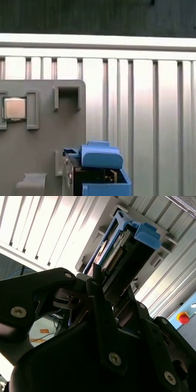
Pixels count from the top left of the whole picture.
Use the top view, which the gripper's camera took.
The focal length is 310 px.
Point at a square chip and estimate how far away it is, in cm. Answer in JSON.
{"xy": [15, 109], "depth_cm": 45.1}
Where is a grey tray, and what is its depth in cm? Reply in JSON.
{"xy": [12, 166], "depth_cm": 45.7}
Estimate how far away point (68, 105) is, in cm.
46.6
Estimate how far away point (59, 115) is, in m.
0.464
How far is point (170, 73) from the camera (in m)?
0.486
